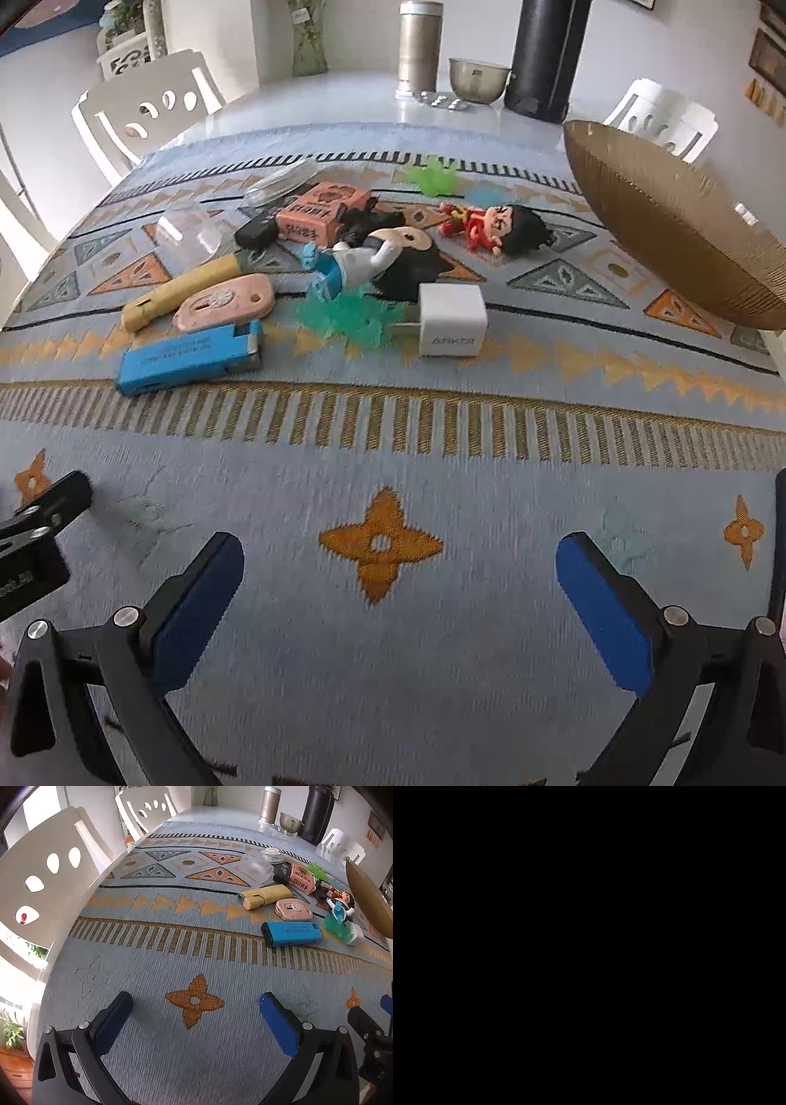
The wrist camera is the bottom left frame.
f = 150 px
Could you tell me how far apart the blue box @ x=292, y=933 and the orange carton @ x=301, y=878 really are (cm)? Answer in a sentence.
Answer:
In the real scene, the blue box @ x=292, y=933 and the orange carton @ x=301, y=878 are separated by 12.0 centimetres, point to point.
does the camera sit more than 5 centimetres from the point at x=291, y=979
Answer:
Yes
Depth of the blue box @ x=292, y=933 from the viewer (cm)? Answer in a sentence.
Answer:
In this image, the depth of the blue box @ x=292, y=933 is roughly 12.5 centimetres.
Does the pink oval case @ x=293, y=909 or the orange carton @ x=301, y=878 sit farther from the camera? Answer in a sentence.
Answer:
Of the pink oval case @ x=293, y=909 and the orange carton @ x=301, y=878, the more distant from the viewpoint is the orange carton.
